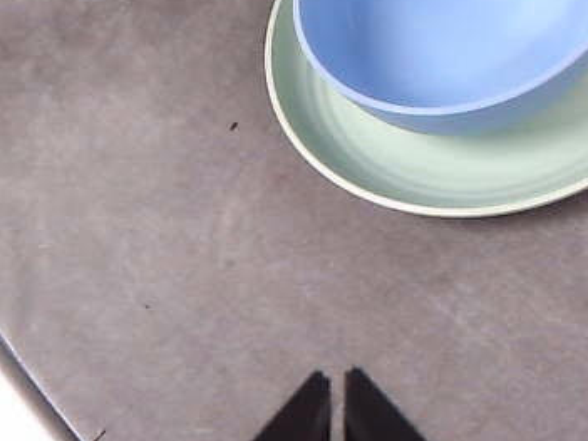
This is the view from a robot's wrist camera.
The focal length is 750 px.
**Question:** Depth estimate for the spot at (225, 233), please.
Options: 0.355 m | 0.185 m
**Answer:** 0.355 m

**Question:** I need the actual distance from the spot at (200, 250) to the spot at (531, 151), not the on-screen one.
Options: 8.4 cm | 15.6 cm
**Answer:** 15.6 cm

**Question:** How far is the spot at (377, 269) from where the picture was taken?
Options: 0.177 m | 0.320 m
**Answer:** 0.320 m

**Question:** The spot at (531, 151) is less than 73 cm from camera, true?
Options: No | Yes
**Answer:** Yes

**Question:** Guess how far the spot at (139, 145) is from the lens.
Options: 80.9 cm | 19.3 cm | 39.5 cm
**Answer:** 39.5 cm

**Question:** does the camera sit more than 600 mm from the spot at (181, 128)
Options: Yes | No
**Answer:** No

